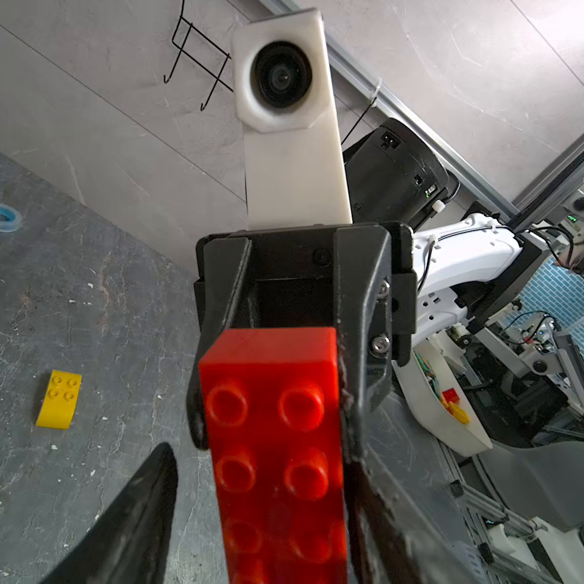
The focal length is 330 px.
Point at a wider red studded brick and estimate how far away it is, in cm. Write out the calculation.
Location: (269, 375)
Opposite edges: (213, 460), (340, 453)
Apparent size = √((340 − 213)² + (460 − 453)²) = 127 px
True size ≈ 2.9 cm
Distance from the camera = focal length × true size ÷ apparent size = 330 × 2.9 ÷ 127 = 7.5 cm
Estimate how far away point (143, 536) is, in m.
0.074
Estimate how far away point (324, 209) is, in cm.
12.8
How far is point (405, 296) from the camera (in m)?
0.142
